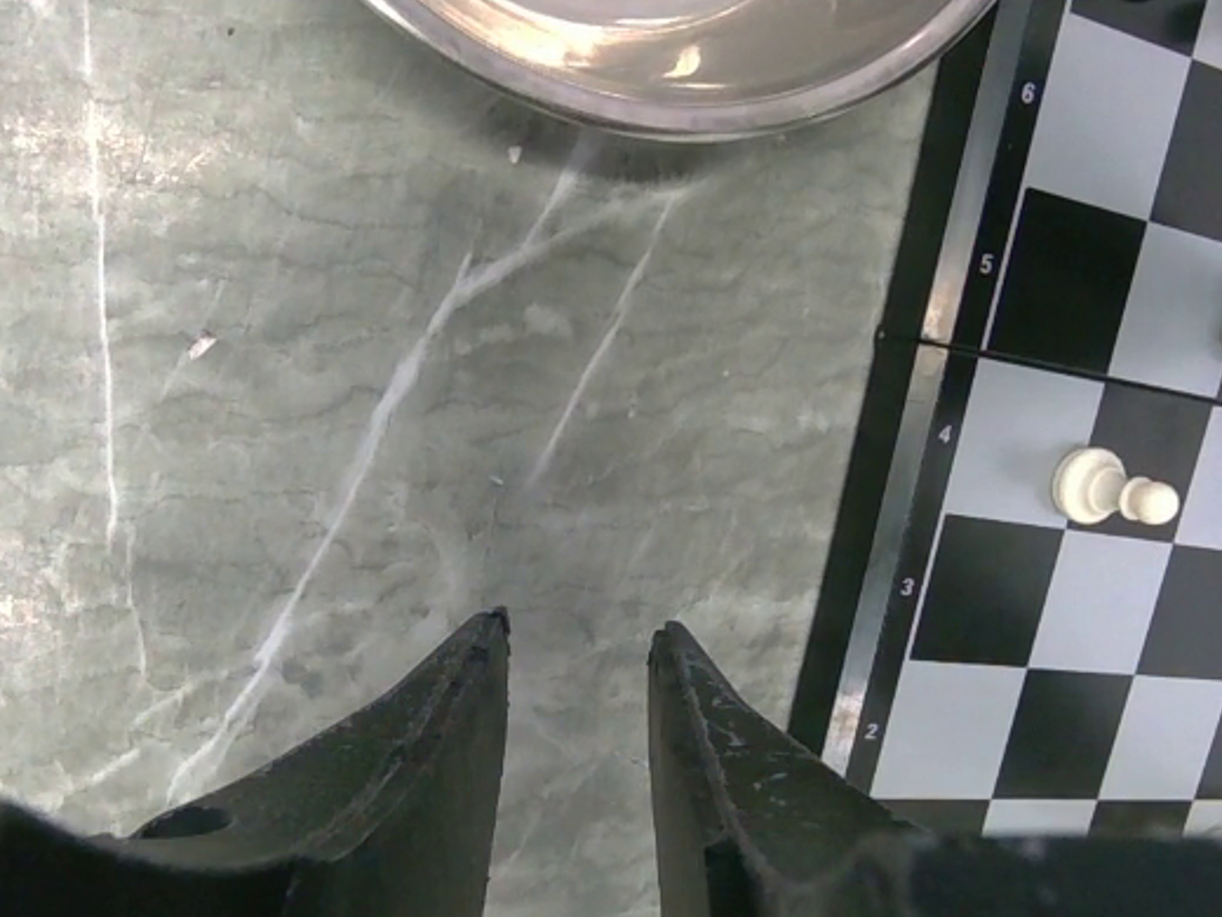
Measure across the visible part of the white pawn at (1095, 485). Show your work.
True size ≈ 2.3 cm
Edges: (1053, 484), (1171, 488)
Size in pixels = √((1171 − 1053)² + (488 − 484)²) = 118 px
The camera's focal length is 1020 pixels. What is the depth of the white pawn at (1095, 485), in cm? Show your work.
Distance = focal length × true size ÷ size in pixels = 1020 × 2.3 ÷ 118 = 19.9 cm
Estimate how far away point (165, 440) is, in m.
0.169
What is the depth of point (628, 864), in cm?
22.1
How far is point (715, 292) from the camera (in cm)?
19.5
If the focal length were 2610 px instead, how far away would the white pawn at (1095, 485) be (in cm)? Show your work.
Distance = focal length × true size ÷ size in pixels = 2610 × 2.3 ÷ 118 = 50.9 cm
